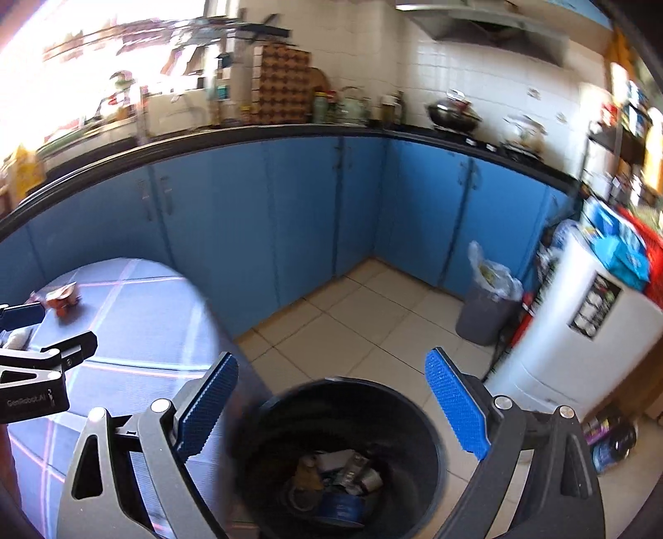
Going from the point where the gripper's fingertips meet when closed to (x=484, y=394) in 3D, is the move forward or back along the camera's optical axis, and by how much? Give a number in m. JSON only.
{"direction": "back", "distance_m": 0.060}

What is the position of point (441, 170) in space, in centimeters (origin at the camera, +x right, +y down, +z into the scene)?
(51.2, -51.7, 102.4)

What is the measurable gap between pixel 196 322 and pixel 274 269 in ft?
2.402

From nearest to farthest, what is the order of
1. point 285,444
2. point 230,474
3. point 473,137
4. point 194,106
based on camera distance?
point 230,474 → point 285,444 → point 194,106 → point 473,137

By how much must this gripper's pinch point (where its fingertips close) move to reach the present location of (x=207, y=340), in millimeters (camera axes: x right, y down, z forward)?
(-131, 25, 112)

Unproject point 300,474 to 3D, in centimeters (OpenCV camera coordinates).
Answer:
(-5.3, 33.1, 34.5)

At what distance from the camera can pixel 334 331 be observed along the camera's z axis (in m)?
1.077

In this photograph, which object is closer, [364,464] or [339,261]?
[364,464]

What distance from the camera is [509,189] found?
0.851m

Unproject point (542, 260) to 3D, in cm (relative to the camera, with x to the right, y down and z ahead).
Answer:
(74.5, -7.6, 66.9)

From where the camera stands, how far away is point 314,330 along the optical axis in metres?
1.079

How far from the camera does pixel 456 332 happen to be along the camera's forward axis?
109.3cm

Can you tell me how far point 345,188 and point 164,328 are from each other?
99.6 cm

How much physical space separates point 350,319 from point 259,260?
491 mm

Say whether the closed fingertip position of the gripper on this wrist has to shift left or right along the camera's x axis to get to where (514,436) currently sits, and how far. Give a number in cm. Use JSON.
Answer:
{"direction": "right", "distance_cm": 5.1}

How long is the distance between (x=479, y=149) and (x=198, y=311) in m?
1.205

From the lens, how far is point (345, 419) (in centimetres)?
35.2

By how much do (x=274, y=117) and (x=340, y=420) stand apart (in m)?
1.258

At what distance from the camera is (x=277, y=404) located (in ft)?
0.863

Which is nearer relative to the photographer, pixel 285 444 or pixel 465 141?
pixel 285 444

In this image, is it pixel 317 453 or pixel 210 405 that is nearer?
pixel 210 405

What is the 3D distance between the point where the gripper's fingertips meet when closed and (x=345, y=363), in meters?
0.865

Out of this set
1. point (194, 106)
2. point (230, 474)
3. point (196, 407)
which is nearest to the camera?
point (196, 407)

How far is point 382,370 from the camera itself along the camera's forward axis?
922mm

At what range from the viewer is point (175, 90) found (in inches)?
28.78

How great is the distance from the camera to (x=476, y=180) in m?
0.939

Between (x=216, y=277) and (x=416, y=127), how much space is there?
1.574 m
